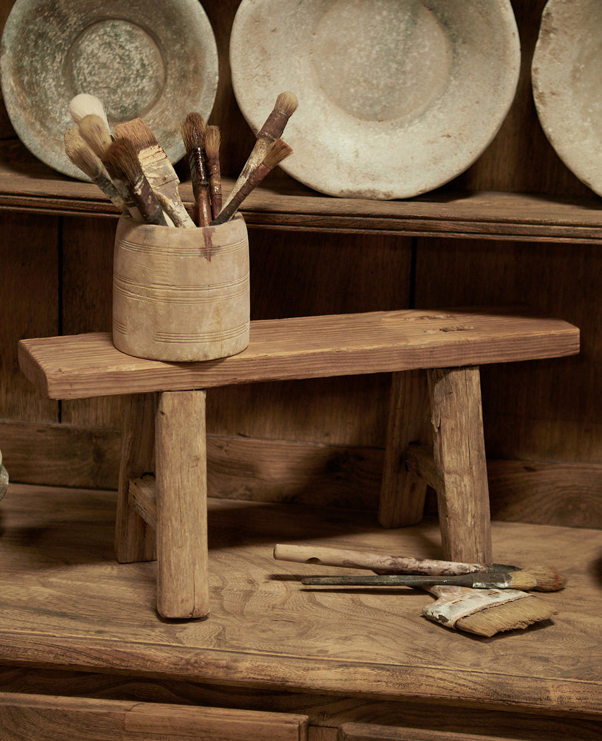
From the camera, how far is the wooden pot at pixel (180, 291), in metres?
1.129 metres
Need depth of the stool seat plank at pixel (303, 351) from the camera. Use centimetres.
119.1 centimetres
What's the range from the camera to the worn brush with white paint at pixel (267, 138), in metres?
1.167 metres
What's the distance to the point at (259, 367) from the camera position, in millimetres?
1179 millimetres
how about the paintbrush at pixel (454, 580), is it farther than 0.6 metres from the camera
Yes
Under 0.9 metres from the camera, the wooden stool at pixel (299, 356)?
No
